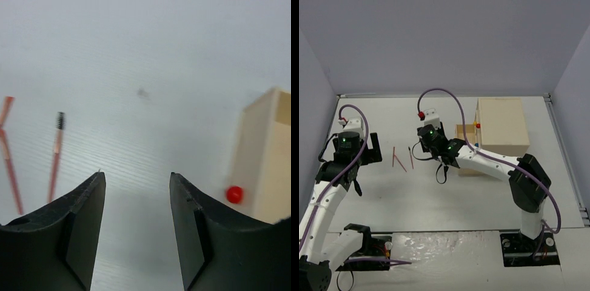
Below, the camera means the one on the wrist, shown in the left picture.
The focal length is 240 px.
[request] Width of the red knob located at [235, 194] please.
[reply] 0.018 metres
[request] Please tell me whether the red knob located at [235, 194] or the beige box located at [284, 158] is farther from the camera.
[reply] the beige box
